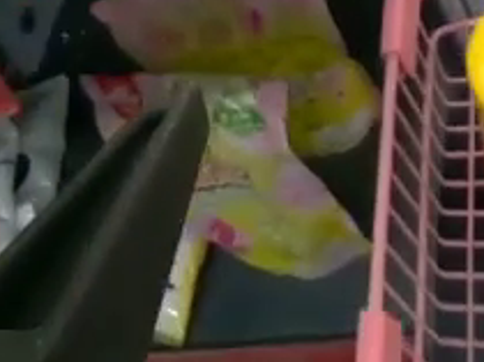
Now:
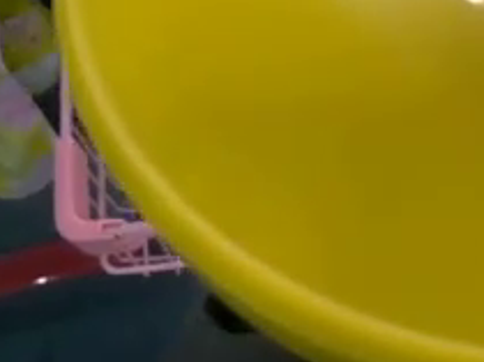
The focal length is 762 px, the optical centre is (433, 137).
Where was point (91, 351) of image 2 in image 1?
out of view
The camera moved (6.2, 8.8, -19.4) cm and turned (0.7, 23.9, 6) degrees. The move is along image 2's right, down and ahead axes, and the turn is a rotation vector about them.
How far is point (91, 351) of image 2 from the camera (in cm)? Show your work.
Same point in image 1: out of view, so can't triangulate
Estimated depth ≈ 103.4 cm
